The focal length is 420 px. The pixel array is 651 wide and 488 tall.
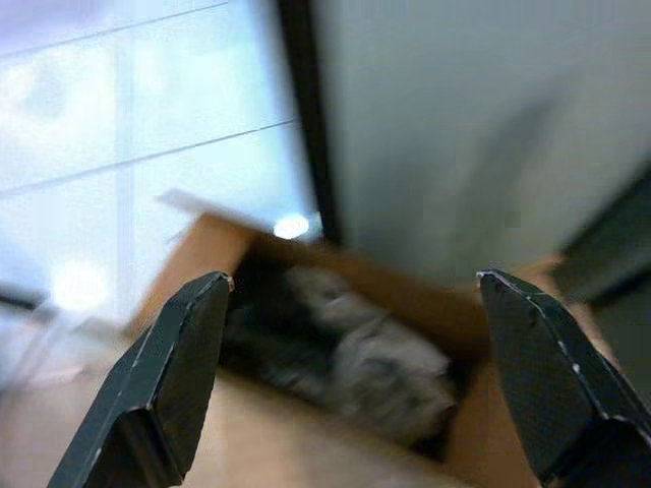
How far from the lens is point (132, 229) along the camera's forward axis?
0.876m

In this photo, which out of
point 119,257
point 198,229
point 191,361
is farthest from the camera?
point 119,257

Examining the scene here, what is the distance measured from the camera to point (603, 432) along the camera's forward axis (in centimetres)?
6.5

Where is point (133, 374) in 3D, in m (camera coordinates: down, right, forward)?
(0.023, -0.033, 0.070)

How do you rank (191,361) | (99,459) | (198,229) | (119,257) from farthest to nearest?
(119,257) > (198,229) > (191,361) > (99,459)

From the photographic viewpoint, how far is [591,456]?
0.225ft

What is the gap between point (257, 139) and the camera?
3.197 feet

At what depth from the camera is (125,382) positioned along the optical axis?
69 millimetres

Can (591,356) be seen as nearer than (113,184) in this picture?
Yes

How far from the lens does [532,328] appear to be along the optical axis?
84mm

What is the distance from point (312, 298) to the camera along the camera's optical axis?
558 millimetres

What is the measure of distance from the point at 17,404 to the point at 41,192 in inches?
18.08

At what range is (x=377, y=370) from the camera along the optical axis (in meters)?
0.568

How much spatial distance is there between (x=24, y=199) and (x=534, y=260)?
1.099 m

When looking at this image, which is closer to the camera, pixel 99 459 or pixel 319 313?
pixel 99 459

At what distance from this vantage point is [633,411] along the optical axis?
0.212ft

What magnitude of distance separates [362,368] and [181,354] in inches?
20.57

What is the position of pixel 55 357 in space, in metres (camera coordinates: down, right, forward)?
(0.214, -0.506, 0.764)

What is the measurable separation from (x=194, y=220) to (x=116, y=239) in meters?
0.456

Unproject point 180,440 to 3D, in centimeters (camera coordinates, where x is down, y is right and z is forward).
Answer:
(3.7, -2.8, 7.7)

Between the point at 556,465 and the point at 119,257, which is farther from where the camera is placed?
the point at 119,257
